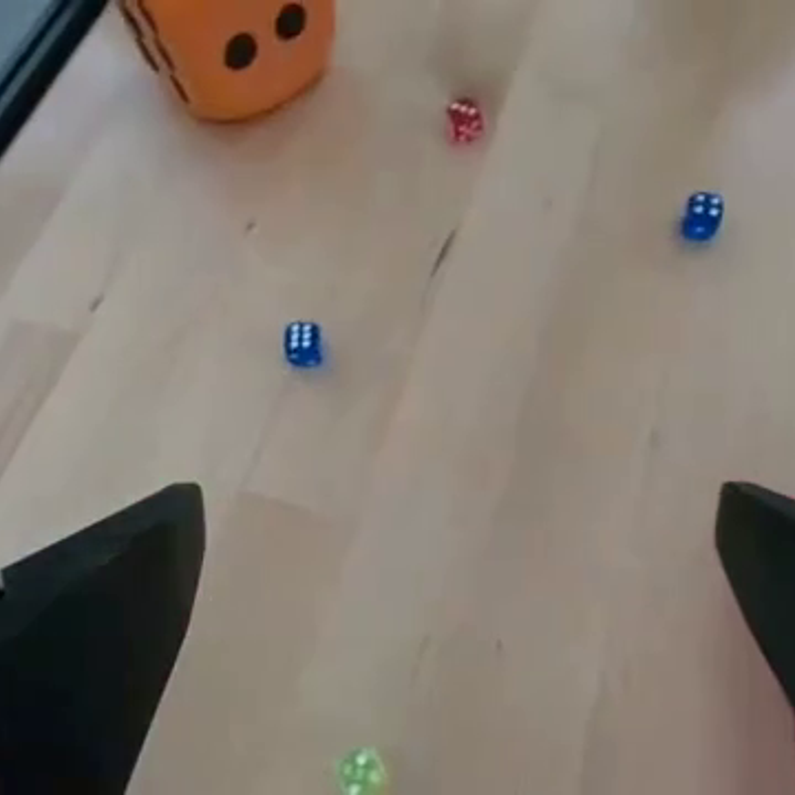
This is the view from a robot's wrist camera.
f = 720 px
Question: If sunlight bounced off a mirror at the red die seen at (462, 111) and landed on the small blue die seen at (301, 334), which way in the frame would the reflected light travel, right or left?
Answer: left

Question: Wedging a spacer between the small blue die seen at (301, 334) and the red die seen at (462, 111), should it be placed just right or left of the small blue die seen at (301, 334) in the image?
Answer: right

